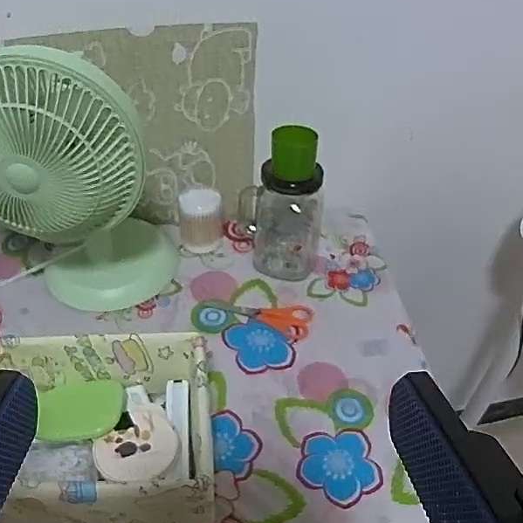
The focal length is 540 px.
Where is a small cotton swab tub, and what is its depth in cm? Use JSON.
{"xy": [199, 217], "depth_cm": 68.0}
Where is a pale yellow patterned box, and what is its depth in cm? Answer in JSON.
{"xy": [120, 508], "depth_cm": 36.0}
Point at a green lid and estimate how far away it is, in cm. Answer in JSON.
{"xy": [294, 151], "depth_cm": 57.0}
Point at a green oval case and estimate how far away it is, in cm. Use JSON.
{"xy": [77, 412], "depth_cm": 45.1}
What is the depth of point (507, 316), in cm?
97.6
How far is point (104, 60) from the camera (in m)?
0.64
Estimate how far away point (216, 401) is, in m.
0.52
